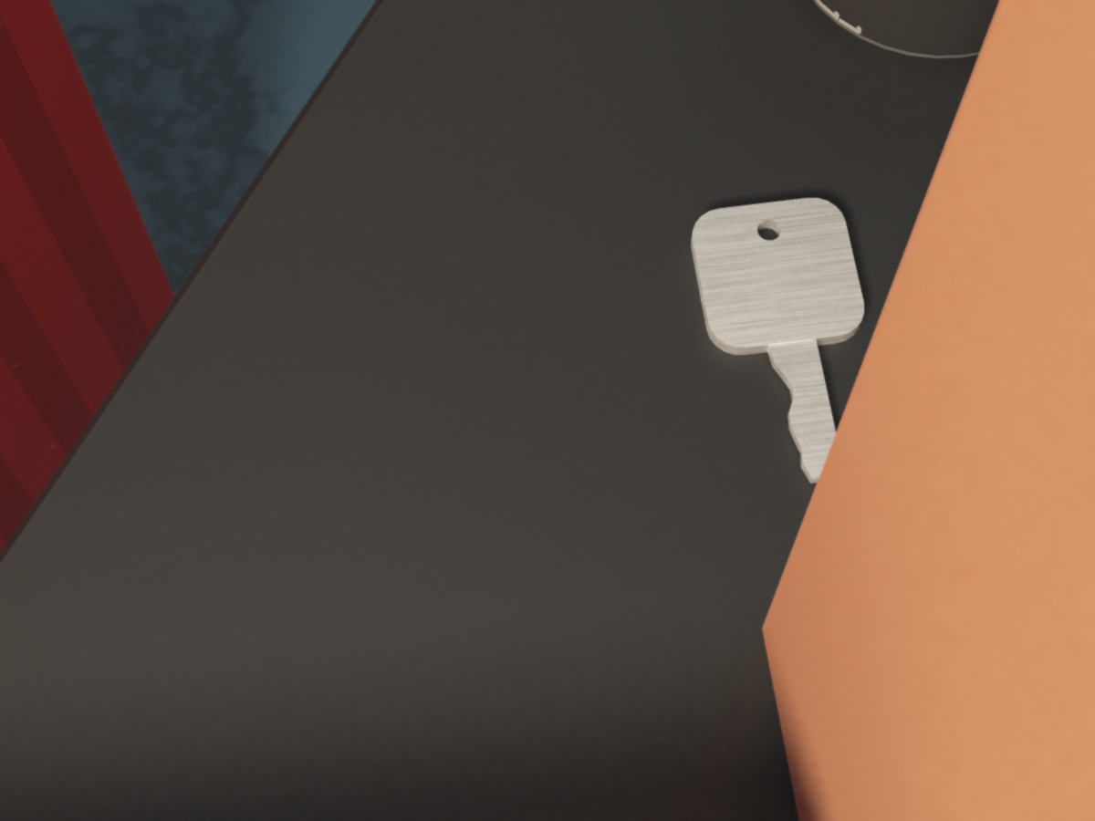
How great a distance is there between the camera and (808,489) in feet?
0.970

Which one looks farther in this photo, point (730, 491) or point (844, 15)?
point (844, 15)

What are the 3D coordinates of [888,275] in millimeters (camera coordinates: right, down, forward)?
(58, -23, 311)

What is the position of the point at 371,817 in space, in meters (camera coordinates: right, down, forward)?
(-0.026, 0.061, 0.275)

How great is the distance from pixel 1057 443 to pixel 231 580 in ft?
0.588

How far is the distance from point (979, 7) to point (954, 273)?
16.8cm

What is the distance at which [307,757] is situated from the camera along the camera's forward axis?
0.279m

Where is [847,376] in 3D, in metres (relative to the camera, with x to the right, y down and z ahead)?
(0.050, -0.006, 0.303)

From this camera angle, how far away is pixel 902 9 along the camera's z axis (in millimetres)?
312

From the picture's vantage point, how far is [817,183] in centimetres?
31.8

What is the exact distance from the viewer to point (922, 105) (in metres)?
0.324

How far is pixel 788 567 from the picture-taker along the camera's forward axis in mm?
256

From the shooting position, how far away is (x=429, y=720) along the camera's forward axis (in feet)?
0.922

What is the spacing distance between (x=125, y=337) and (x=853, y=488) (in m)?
0.801

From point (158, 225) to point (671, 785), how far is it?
1.014 meters

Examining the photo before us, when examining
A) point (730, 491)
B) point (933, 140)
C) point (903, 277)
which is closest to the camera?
point (903, 277)

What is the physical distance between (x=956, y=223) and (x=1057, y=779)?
0.151ft

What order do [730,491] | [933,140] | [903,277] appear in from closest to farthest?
[903,277] → [730,491] → [933,140]

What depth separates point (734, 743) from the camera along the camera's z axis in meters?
0.280

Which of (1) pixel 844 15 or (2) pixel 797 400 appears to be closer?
(2) pixel 797 400

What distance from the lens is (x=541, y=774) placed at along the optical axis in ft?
0.911
